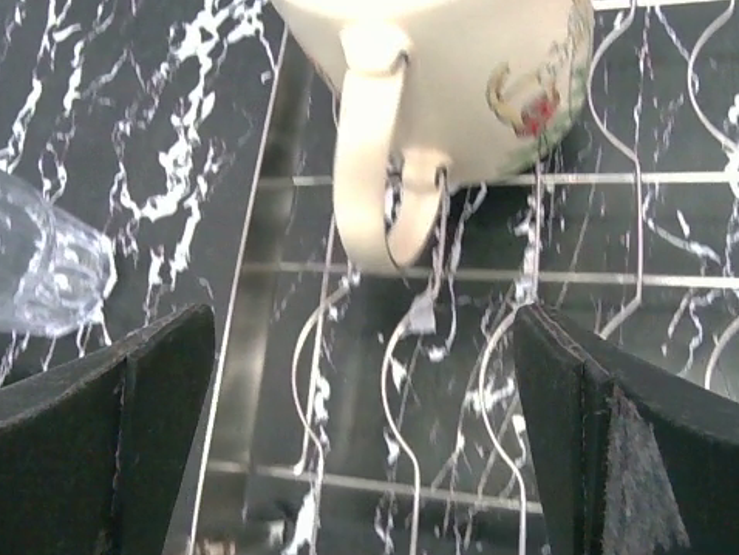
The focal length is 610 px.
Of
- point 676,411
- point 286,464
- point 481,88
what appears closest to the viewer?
point 676,411

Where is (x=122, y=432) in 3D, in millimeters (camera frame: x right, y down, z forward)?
(-40, 25, 101)

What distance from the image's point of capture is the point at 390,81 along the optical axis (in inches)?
6.27

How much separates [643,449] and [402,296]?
218 mm

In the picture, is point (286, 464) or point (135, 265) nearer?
point (286, 464)

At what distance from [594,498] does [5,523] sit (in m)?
0.08

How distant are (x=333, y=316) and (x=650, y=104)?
184 mm

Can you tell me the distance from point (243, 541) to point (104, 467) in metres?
0.21

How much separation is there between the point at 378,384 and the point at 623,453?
20.6 centimetres

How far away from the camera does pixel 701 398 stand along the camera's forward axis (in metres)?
0.09

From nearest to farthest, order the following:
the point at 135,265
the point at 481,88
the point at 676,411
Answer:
the point at 676,411
the point at 481,88
the point at 135,265

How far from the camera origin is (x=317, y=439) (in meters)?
0.29

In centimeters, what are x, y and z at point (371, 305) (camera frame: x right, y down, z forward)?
(0.1, 1.3, 29.9)

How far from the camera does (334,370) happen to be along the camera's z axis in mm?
296

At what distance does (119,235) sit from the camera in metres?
0.36

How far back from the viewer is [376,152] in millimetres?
164

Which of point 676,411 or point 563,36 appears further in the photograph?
point 563,36

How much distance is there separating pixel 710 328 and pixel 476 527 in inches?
5.03

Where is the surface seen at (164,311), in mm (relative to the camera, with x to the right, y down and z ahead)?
(-111, 18, 338)

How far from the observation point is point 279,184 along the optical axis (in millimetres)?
336

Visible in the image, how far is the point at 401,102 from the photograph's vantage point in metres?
0.18

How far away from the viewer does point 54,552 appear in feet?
0.27

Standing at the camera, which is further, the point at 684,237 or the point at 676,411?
the point at 684,237
